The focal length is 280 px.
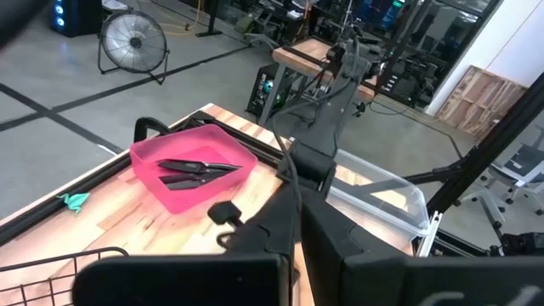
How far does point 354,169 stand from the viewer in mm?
719

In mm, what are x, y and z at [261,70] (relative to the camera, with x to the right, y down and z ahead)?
(-119, -817, 2653)

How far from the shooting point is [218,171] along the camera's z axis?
0.708 meters

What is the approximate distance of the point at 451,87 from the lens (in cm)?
445.1

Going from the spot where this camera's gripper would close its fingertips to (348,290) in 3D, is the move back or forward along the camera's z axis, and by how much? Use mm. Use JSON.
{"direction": "back", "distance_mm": 52}

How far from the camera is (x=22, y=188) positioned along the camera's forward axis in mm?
1426

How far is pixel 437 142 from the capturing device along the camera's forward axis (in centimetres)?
390.2

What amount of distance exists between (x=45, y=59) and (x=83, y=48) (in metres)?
0.467

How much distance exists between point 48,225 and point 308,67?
5.686 feet

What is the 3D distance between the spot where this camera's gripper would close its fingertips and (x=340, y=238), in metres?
0.043

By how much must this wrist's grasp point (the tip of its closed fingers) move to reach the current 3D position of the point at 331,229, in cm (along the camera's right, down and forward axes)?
(0.5, 0.0, -3.8)

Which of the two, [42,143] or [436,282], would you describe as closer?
[436,282]

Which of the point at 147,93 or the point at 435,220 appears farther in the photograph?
the point at 147,93

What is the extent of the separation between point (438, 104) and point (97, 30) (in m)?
5.120

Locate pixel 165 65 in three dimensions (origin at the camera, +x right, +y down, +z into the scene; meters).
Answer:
(-1.196, -0.992, 3.026)

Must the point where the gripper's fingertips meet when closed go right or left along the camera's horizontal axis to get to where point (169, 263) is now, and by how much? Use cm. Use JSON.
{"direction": "left", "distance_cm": 2.4}

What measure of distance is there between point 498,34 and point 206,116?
476.8cm

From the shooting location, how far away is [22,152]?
1.599 m

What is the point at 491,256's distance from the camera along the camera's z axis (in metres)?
0.762

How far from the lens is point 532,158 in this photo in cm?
241.0

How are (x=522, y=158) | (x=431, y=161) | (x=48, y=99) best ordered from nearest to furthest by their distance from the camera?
(x=48, y=99)
(x=522, y=158)
(x=431, y=161)

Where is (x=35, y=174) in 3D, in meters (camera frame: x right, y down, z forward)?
(-1.323, 0.105, 1.512)

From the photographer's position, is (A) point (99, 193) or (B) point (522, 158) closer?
(A) point (99, 193)

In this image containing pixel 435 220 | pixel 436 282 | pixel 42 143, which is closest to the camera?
pixel 436 282

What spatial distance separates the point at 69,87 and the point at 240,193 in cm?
232.0

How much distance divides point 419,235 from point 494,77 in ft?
15.879

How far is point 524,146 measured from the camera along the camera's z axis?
8.085 feet
